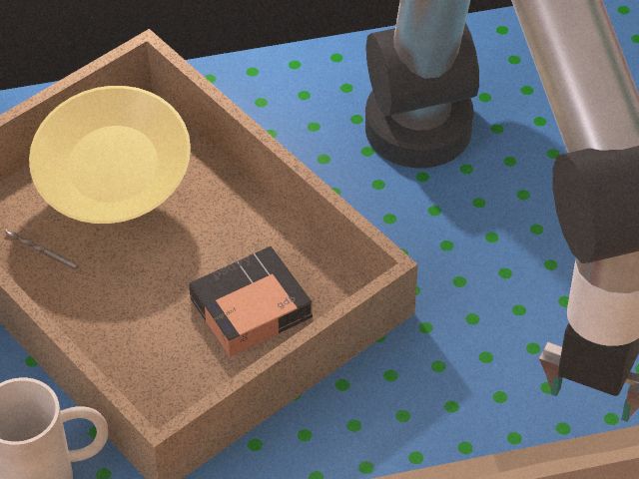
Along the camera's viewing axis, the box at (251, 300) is 1.72 m out.
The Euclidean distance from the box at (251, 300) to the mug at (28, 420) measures 0.24 m.
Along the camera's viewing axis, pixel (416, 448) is 1.65 m out.
